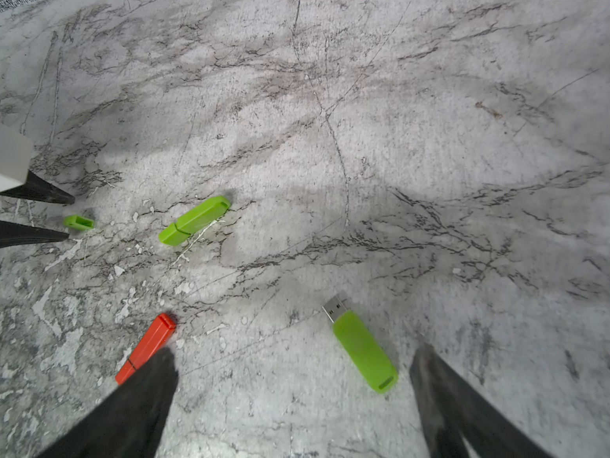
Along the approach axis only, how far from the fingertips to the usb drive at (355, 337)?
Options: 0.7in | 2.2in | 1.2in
2.2in
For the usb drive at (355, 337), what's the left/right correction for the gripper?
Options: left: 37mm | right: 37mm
right: 37mm
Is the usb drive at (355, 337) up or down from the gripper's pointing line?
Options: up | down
down
